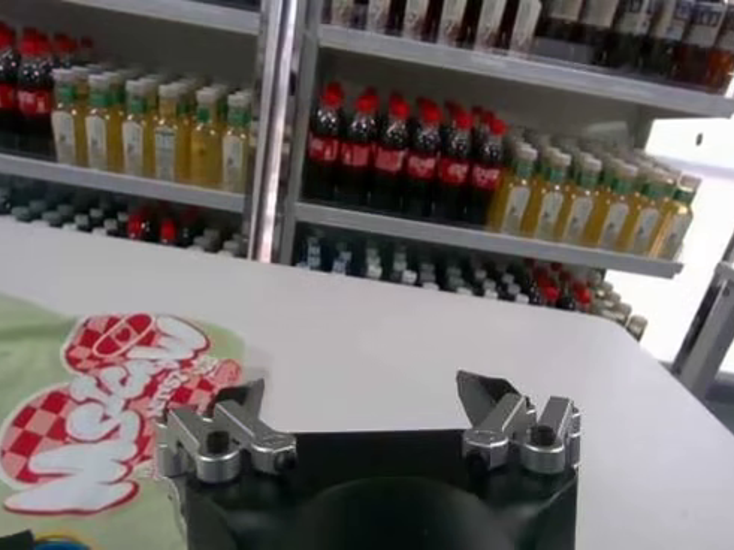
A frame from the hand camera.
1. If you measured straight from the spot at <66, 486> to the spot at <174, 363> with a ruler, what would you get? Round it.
4 inches.
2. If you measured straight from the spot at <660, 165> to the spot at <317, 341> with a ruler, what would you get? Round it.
43 inches.
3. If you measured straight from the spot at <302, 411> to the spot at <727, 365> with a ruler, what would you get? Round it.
88 inches.
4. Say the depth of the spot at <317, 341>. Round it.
17 inches.
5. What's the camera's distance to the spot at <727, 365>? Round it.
79 inches.
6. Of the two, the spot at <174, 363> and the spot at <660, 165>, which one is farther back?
The spot at <660, 165>.
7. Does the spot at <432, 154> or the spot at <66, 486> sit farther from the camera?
The spot at <432, 154>.
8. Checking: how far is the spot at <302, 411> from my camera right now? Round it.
14 inches.
